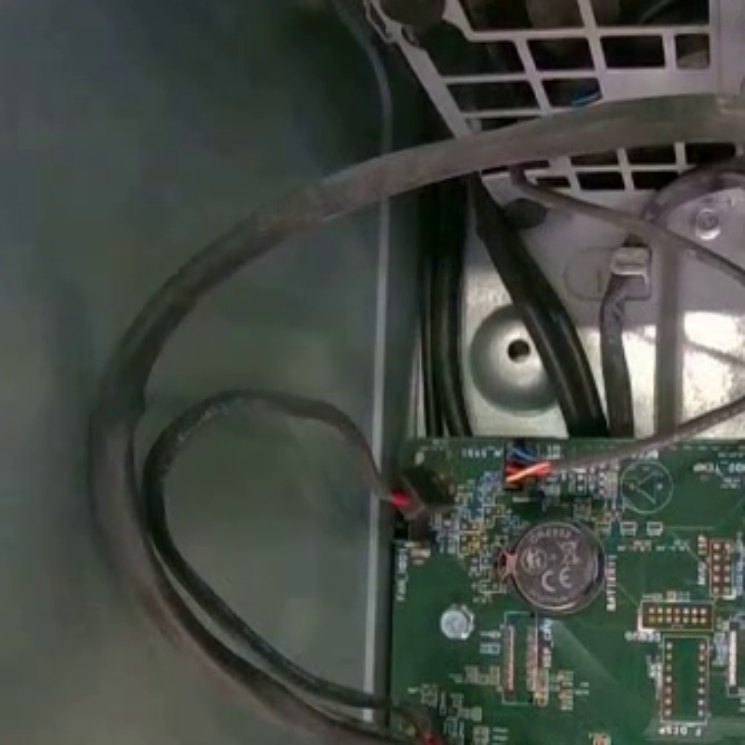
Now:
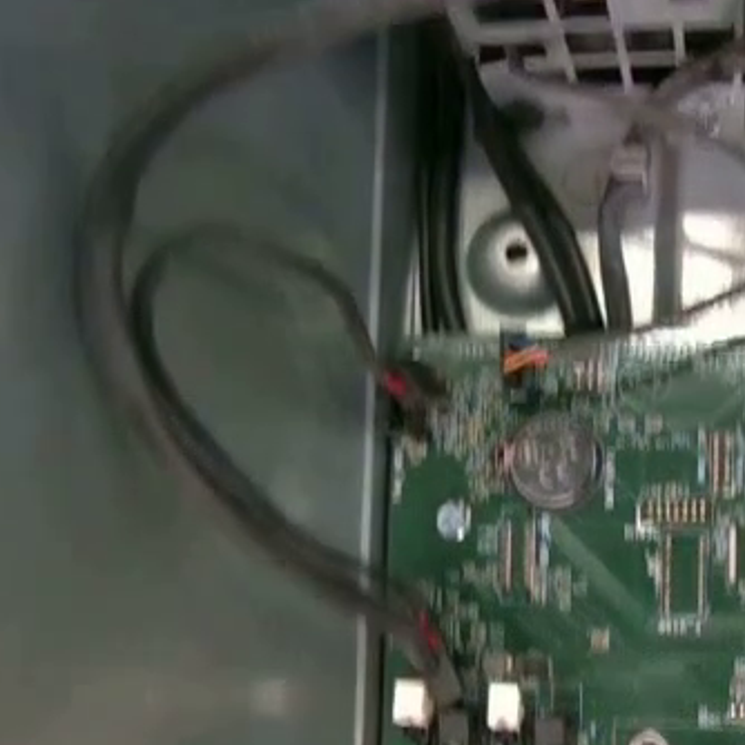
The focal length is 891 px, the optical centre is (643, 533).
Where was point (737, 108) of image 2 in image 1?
[738, 209]
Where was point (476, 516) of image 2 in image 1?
[479, 619]
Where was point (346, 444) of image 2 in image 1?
[350, 552]
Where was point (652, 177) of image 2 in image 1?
[653, 277]
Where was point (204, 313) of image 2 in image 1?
[212, 465]
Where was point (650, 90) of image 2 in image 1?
[652, 194]
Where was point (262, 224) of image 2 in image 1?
[268, 360]
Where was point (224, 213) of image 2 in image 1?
[231, 360]
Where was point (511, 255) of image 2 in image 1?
[514, 352]
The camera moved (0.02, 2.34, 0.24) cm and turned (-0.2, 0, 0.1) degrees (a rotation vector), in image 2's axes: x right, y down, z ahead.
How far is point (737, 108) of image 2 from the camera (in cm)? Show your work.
In image 1: (738, 209)
Lens distortion: small
With the camera's turn undone = (738, 209) rotated by (0.2, 0, -0.1) degrees = (738, 205)
Parallax in y = 205 - 108 = 97 px
Pixels from centre = 205 - 533 = -328 px
Depth = (focal length × move down - pixels from centre × move ahead) / parallax = (891 × 2.34 - (-328) × 0.24) / 97 = (2084.94 - (-78.72)) / 97 = 2163.66 / 97 = 22.3 cm
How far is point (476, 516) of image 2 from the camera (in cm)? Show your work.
In image 1: (479, 619)
Lens distortion: small
With the camera's turn undone = (479, 619) rotated by (0.2, 0, -0.1) degrees = (479, 616)
Parallax in y = 616 - 516 = 100 px
Pixels from centre = 616 - 533 = 83 px
Depth = (focal length × move down - pixels from centre × move ahead) / parallax = (891 × 2.34 - 83 × 0.24) / 100 = (2084.94 - 19.92) / 100 = 2065.02 / 100 = 20.7 cm
